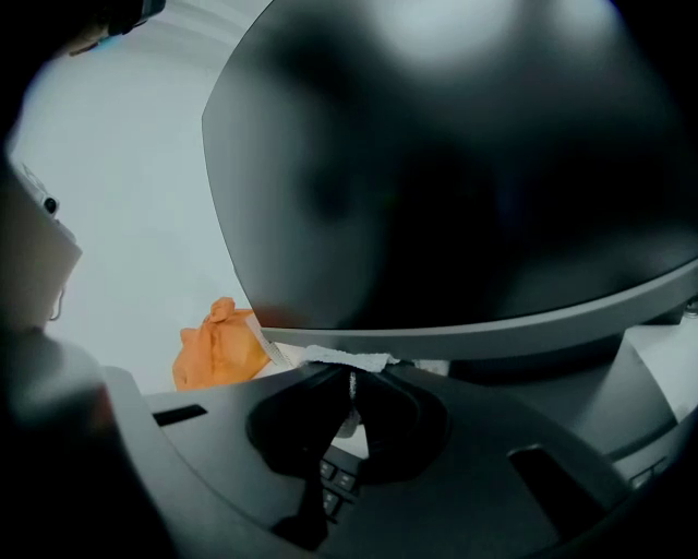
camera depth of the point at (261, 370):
0.328 meters
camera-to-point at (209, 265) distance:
0.565 meters
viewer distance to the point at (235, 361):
0.291 meters
